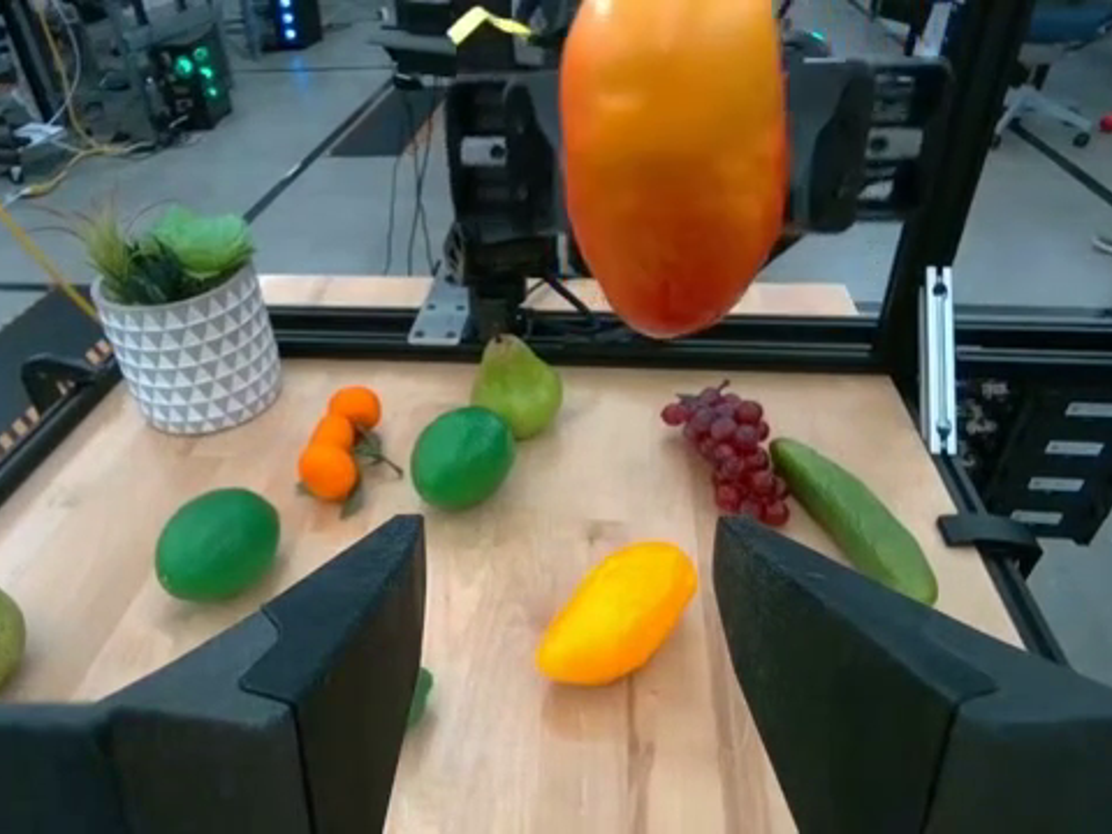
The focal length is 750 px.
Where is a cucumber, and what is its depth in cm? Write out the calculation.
Location: (867, 531)
Edges: (778, 437), (933, 603)
Apparent size = √((933 - 778)² + (603 - 437)²) = 227 px
Physical size ≈ 15.5 cm
Depth = focal length · physical size / apparent size = 750 · 15.5 / 227 = 51.2 cm
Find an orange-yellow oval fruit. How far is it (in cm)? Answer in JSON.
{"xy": [670, 61], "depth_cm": 17.2}
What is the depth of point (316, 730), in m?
0.062
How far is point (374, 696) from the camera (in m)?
0.078
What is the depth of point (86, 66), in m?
4.205
